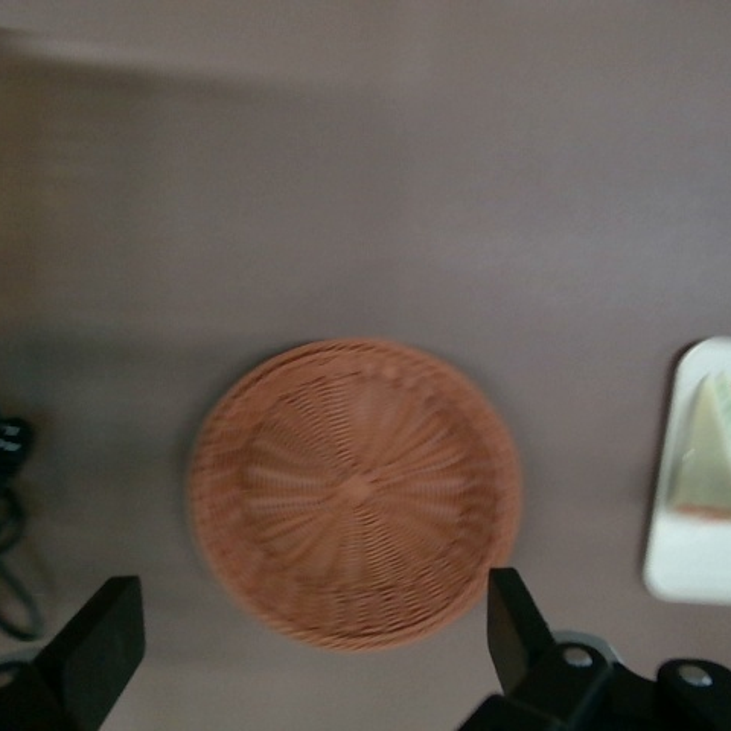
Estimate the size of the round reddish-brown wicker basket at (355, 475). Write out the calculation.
True size: about 30.1 cm
Edges: (242, 379), (470, 607)
Size in the image = sqrt((470 - 242)^2 + (607 - 379)^2) = 322 px
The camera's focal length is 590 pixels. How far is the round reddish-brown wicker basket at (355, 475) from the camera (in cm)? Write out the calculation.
Distance = focal length * true size / size in the image = 590 * 30.1 / 322 = 55.2 cm
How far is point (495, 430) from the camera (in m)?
0.520
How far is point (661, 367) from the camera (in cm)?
56.6
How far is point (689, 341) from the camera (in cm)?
56.2
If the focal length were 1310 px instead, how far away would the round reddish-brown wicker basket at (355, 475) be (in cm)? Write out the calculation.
Distance = focal length * true size / size in the image = 1310 * 30.1 / 322 = 122.5 cm
